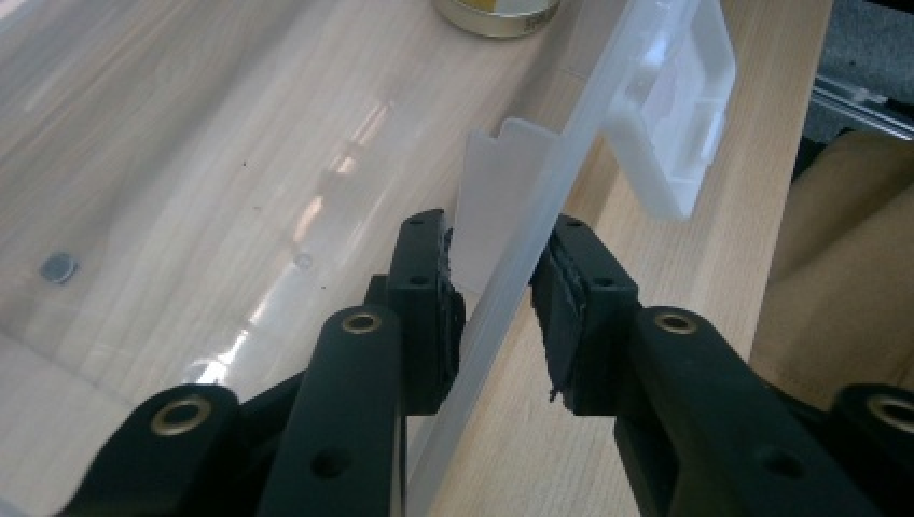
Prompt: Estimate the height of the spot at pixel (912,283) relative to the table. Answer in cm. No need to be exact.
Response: around 0 centimeters

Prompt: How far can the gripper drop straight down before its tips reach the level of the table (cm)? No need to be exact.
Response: around 7 centimeters

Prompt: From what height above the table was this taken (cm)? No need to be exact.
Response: around 17 centimeters

